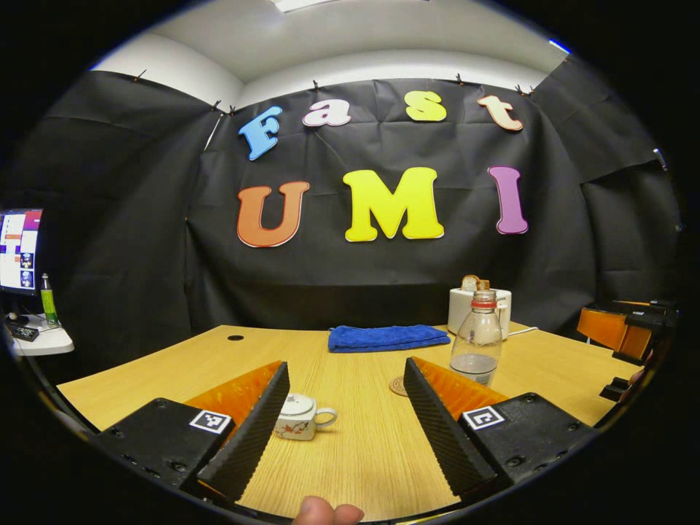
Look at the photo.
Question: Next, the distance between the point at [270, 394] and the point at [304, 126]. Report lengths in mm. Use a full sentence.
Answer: Measured point to point, the point at [270, 394] and the point at [304, 126] are 1115 mm apart.

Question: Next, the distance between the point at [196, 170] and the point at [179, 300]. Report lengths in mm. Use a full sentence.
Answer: Measured point to point, the point at [196, 170] and the point at [179, 300] are 689 mm apart.

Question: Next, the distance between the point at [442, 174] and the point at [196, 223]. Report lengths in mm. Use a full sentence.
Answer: Measured point to point, the point at [442, 174] and the point at [196, 223] are 1020 mm apart.

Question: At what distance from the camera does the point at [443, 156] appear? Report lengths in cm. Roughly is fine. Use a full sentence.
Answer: The camera is separated from the point at [443, 156] by 76 cm.

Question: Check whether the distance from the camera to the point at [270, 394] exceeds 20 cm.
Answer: no

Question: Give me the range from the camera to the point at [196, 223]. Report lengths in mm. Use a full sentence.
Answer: From where the picture was taken, the point at [196, 223] is about 837 mm away.

